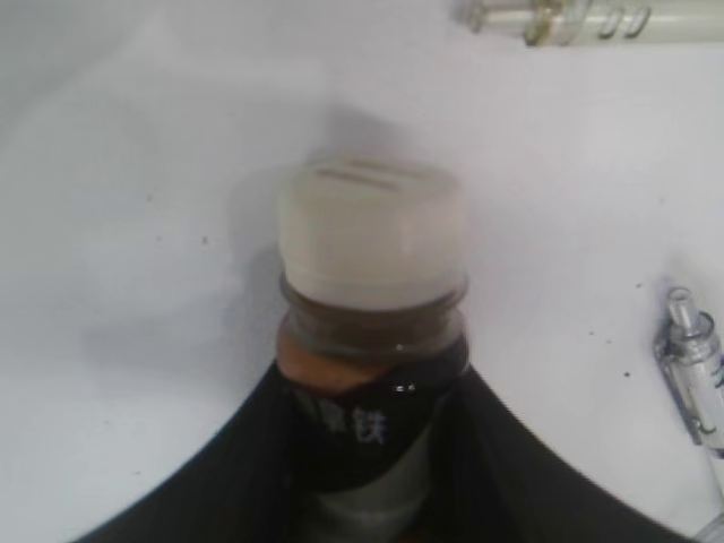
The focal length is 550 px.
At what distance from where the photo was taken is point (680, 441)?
16.9cm

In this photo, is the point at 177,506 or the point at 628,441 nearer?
the point at 177,506

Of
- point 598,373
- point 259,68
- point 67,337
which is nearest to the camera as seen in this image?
point 259,68

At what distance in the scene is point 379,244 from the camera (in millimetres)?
86

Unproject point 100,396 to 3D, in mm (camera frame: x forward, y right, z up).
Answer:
(131, -61, -33)

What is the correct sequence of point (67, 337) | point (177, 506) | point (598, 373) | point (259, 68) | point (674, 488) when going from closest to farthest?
point (177, 506) → point (259, 68) → point (67, 337) → point (598, 373) → point (674, 488)

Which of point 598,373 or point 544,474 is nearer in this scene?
point 544,474

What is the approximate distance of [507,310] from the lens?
0.446 ft

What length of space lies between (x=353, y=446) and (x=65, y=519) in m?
0.10

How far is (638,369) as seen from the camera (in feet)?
0.50

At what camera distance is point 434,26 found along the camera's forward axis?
0.335 ft

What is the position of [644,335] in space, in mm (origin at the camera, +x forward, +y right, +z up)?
(146, 73, -21)

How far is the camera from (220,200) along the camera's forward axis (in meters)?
0.11

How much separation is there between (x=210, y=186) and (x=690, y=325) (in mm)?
121

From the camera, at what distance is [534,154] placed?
0.12 metres

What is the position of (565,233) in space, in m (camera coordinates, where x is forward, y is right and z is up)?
(0.128, 0.046, 0.004)

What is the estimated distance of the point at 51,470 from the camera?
0.455 feet

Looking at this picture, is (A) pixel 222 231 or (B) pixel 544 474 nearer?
(B) pixel 544 474

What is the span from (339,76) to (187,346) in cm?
6.9

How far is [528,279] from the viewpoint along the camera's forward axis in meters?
0.13

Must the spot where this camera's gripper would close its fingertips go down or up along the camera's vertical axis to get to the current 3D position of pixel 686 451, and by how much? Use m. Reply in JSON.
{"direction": "down", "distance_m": 0.029}

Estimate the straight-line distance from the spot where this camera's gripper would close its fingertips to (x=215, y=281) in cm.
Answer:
4.3

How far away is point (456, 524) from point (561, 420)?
0.07 metres

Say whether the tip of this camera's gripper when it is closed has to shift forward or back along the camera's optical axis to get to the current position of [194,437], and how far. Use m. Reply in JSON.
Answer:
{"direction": "forward", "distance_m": 0.020}

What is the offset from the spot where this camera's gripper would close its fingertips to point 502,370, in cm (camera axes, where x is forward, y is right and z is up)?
(2.5, 3.4, 0.1)

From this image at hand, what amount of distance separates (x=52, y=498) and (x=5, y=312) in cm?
5.6
